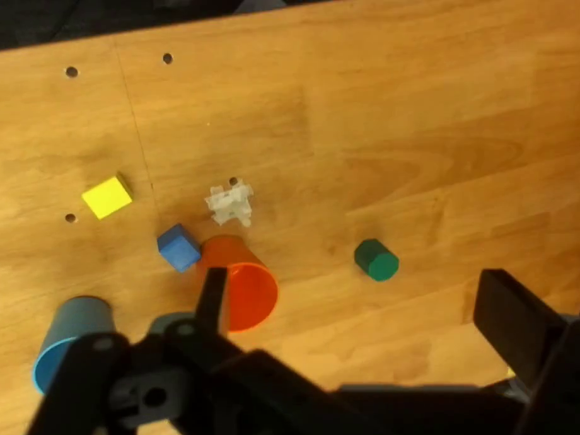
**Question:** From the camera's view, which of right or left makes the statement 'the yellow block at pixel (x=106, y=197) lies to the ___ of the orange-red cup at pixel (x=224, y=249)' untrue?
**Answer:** right

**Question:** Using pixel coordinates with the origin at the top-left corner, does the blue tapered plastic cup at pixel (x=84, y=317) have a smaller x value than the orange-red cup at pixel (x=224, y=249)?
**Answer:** yes

